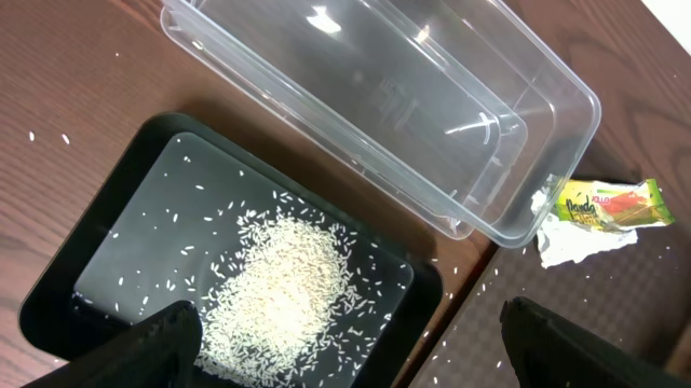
What forward advance puts the fingertips level with the black tray at (70, 319)? No need to be exact. Tell me briefly. Roughly 122 mm ahead of the tips.
Sideways, where's the black tray at (70, 319) compared to the fingertips? No need to be exact. Tell me briefly. From here, 209 mm left.
As viewed from the wrist camera, by how much is the black tray at (70, 319) above or below the gripper's line? No need to be exact. Tell me briefly. Estimate: 128 mm down.
